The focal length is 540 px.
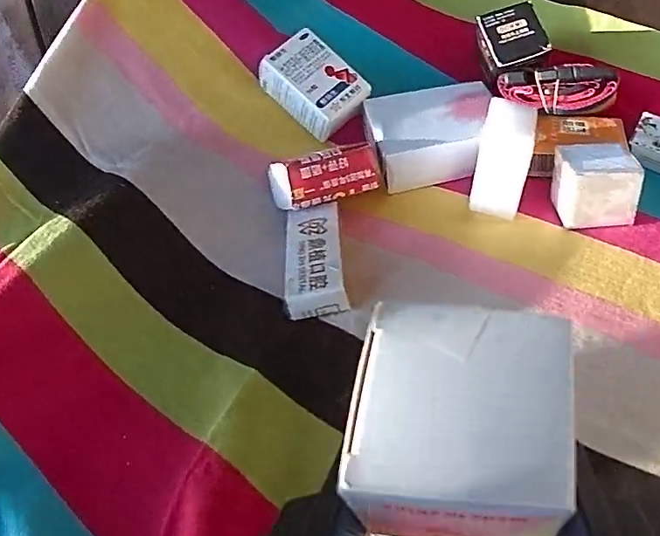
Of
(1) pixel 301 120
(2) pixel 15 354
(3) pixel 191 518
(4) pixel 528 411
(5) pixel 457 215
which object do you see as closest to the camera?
(4) pixel 528 411

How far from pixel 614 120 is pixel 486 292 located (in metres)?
0.173

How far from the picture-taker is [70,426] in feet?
0.806

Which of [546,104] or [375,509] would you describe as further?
[546,104]

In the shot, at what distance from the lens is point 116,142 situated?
0.355 m

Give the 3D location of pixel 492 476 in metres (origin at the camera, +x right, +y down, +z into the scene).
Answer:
(0.026, 0.035, 0.083)

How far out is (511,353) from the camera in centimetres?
9.5

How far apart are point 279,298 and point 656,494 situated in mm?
205

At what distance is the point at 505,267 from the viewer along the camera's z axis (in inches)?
10.78

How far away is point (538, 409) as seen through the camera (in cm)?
8.8

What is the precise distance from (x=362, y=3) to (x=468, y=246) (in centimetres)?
26.2

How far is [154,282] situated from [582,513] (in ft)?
0.880

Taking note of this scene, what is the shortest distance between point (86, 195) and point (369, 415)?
290mm

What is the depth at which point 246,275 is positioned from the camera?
30.7 cm

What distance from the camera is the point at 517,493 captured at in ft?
0.262

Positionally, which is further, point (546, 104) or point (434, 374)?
point (546, 104)

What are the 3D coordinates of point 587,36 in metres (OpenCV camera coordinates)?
(0.191, -0.189, 0.360)

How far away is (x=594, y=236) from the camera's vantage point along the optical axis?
280 mm

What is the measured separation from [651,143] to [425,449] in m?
0.310

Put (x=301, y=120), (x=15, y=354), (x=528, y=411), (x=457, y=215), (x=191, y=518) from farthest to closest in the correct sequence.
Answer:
(x=301, y=120), (x=457, y=215), (x=15, y=354), (x=191, y=518), (x=528, y=411)

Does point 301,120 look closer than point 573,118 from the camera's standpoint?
No

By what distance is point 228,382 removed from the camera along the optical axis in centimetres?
25.0

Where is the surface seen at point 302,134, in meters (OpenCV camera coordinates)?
(-0.022, -0.095, 0.379)
